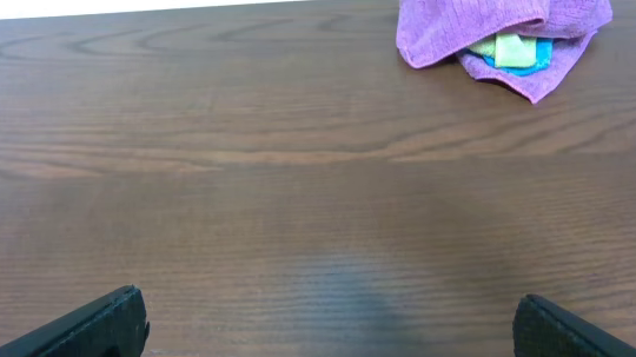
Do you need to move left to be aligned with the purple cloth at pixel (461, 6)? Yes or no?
No
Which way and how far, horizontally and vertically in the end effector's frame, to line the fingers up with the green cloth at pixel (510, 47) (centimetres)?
Right by 17.5 cm; up by 3.7 cm
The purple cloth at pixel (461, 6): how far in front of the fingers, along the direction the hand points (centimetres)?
About 35.6 cm
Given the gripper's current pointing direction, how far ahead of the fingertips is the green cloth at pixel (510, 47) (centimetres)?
About 31.8 cm
